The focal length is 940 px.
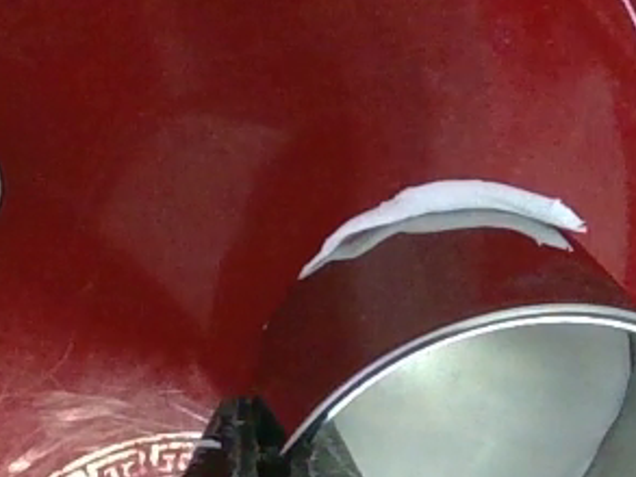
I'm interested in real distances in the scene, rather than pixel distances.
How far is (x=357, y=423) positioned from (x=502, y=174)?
2.27 inches

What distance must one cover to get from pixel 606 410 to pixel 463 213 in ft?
0.134

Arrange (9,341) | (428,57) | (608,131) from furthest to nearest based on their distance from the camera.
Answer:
(608,131) → (428,57) → (9,341)

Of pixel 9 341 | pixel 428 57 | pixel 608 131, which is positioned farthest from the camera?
pixel 608 131

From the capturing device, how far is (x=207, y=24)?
13.4 centimetres

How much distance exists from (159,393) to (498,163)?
0.242ft

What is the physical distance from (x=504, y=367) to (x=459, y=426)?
12 millimetres

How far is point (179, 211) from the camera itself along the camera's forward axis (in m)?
0.143

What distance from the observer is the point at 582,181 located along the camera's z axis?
0.187 m

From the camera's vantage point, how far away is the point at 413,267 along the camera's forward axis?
128 mm

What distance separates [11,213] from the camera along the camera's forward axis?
0.424 ft

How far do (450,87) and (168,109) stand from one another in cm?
5.1

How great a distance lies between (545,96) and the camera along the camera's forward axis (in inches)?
6.82

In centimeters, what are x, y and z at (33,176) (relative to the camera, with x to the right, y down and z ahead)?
(-3.9, -0.8, 12.9)

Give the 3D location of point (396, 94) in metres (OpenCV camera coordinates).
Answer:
(0.013, -0.023, 0.156)

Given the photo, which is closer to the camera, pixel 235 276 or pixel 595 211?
pixel 235 276

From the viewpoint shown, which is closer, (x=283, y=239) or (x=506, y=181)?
(x=283, y=239)

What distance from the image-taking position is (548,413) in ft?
0.489

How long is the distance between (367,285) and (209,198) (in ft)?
0.102

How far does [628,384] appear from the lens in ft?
0.477

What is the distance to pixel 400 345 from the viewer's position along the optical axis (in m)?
0.114

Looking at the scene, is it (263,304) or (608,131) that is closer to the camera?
(263,304)

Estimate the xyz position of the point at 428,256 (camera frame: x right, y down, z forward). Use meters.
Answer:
(0.015, 0.003, 0.129)
